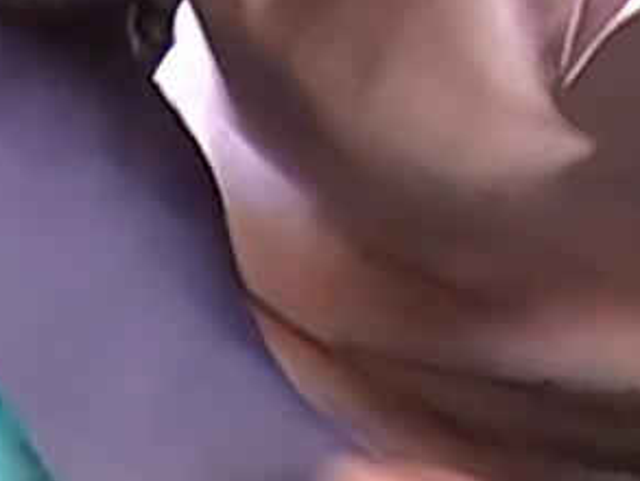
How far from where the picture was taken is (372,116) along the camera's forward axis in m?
0.35

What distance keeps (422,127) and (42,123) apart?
0.10m

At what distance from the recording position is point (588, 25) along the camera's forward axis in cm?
28.0

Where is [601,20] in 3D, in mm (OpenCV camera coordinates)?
(53, -42, 277)

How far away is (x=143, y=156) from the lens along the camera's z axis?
32.1 centimetres

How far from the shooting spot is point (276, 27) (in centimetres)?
33.1

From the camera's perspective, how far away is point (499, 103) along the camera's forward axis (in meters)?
0.32

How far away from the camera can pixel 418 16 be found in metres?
0.32

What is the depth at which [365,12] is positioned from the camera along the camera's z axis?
1.050 feet

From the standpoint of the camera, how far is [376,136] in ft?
1.16

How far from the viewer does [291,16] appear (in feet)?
1.07

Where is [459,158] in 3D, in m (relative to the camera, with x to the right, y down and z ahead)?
(0.033, -0.020, 0.342)

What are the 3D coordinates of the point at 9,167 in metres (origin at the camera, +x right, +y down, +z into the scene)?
(-0.074, -0.018, 0.317)
